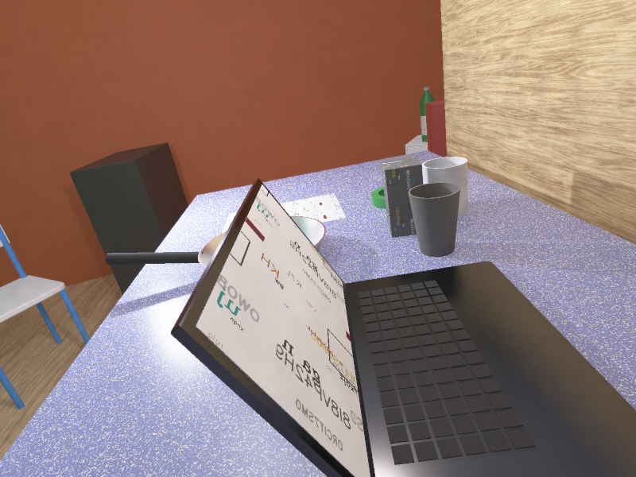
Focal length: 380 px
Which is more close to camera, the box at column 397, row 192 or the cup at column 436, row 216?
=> The cup
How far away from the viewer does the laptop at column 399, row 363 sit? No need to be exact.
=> 402 mm
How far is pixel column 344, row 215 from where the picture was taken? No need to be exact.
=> 884 mm
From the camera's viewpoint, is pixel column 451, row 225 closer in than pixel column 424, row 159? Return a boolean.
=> True
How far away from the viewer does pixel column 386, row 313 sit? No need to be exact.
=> 487 mm
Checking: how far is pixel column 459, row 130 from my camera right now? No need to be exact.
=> 1231 mm
